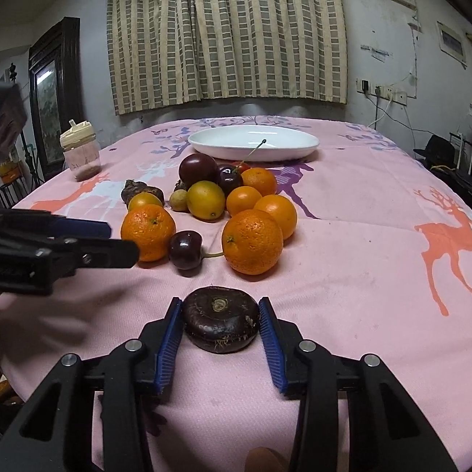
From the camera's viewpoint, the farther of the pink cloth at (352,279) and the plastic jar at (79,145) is the plastic jar.
